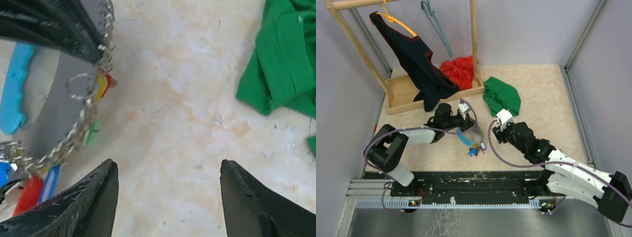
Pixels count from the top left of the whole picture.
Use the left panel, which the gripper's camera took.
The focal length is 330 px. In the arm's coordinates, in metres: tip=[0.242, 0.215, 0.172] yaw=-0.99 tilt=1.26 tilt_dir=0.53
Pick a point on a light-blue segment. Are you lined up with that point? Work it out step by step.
Light-blue segment: at (15, 87)
Going straight down, the gripper lands at: (142, 208)
Gap right in the image ≈ -0.123 m
Gap up in the image ≈ 0.102 m
Image right, in the arm's axes = (cos(yaw), sin(yaw)) = (cos(-0.99), sin(-0.99)) = (0.549, -0.836)
Image up, in the arm's axes = (-sin(yaw), cos(yaw)) = (0.836, 0.549)
Move = gap right × image right + gap up × image up = -0.123 × (0.549, -0.836) + 0.102 × (0.836, 0.549) = (0.018, 0.159) m
Goal = tip + move = (0.242, 0.215) + (0.018, 0.159) = (0.260, 0.374) m
Length of the move = √(0.018² + 0.159²) = 0.160 m
Lined up (within 0.02 m)? 0.160 ≥ 0.02, so no
